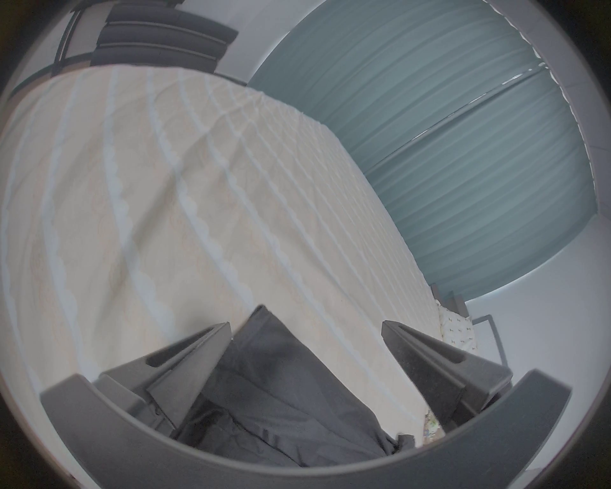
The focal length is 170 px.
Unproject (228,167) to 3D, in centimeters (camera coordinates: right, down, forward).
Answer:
(-11.7, -11.7, 22.5)

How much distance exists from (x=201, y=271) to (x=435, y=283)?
1959 millimetres

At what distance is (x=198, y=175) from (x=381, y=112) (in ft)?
4.919

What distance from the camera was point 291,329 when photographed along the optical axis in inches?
7.38

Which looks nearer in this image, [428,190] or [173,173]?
[173,173]

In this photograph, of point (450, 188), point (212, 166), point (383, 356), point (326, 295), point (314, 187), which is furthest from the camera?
point (450, 188)

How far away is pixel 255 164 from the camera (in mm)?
276

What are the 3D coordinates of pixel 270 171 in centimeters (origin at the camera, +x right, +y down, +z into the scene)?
(-6.6, -13.9, 29.6)

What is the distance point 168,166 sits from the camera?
0.148 meters

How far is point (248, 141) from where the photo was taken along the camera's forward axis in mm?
290

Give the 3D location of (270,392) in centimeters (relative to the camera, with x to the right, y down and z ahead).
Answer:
(-3.4, 14.5, 12.8)

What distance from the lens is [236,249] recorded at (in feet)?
0.605

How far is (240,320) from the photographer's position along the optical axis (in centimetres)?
15.0

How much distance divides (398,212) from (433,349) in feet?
4.942

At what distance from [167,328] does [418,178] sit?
1.574 meters

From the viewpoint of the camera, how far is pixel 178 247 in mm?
138

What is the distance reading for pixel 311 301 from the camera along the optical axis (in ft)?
0.753

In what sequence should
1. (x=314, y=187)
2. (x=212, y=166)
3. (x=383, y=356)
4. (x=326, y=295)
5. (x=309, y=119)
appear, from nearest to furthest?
(x=212, y=166) → (x=326, y=295) → (x=383, y=356) → (x=314, y=187) → (x=309, y=119)

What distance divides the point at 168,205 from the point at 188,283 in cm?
8.6

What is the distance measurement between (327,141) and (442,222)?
1178 millimetres

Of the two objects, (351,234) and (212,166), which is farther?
(351,234)

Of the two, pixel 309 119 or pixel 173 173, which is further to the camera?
pixel 309 119

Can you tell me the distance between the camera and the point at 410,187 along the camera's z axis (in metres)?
1.182
